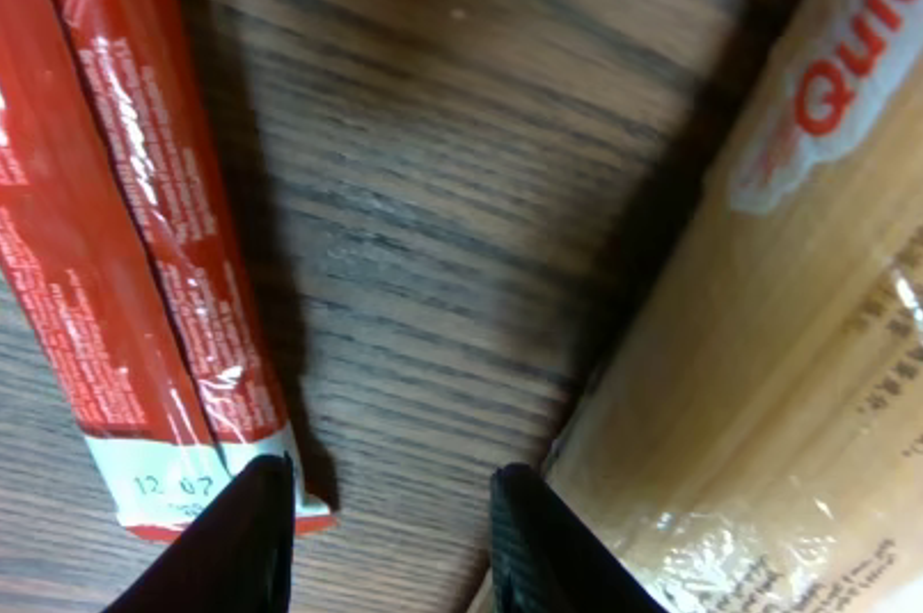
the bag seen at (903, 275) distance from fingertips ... 6.2 centimeters
